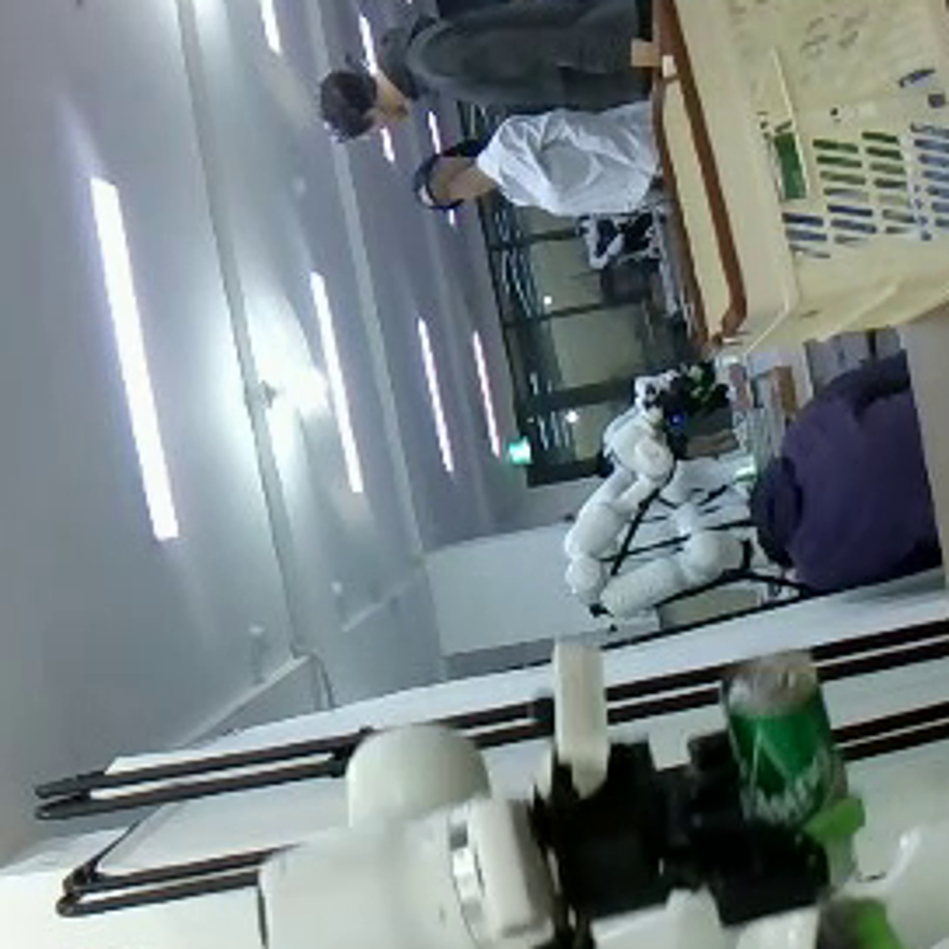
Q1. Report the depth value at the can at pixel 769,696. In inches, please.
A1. 24.8 inches or so.

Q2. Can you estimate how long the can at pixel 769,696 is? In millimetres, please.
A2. It measures roughly 91 millimetres.

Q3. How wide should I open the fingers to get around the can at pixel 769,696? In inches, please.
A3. That'd be about 2.1 inches.

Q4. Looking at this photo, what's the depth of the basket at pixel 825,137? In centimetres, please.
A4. Around 82.3 centimetres.

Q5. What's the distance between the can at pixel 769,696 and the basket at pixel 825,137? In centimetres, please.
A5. Approximately 43.2 centimetres.

